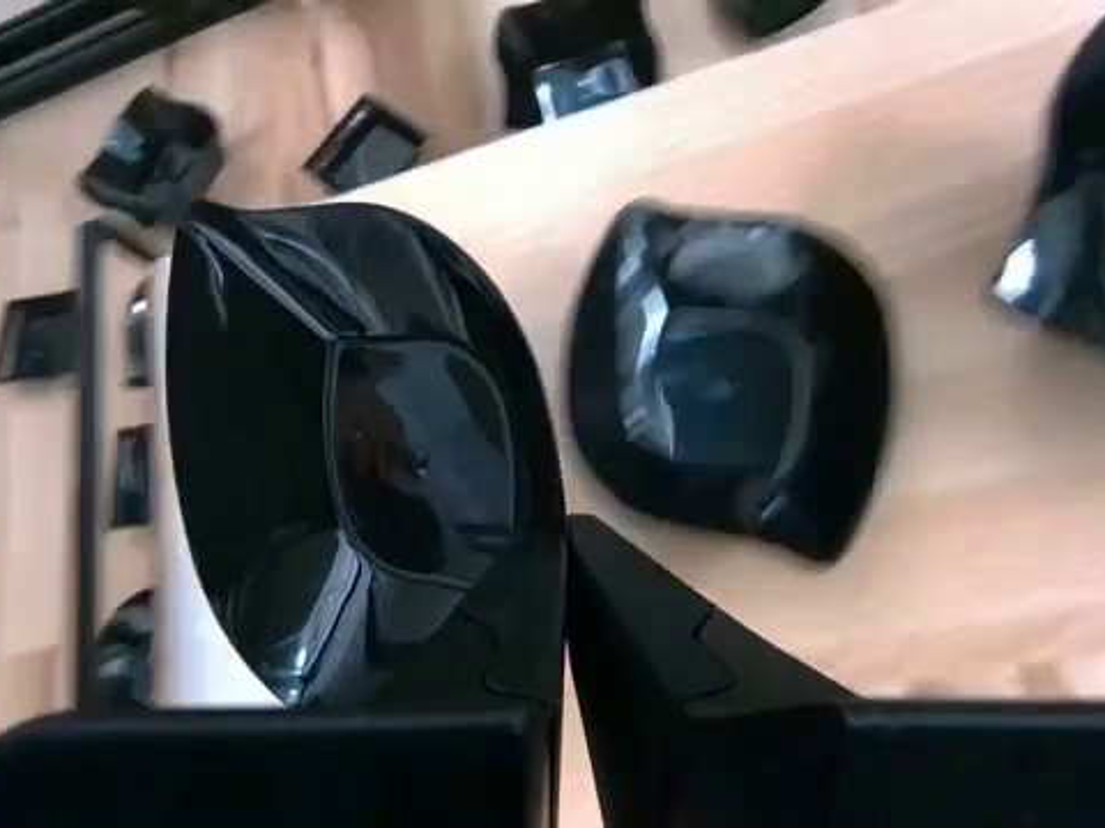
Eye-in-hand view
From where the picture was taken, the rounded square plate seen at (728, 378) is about 18.7 centimeters away.
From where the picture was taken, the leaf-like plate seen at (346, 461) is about 12.1 centimeters away.
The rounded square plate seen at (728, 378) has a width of 8.3 centimeters.
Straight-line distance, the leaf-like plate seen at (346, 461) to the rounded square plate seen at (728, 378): 10.7 centimeters.
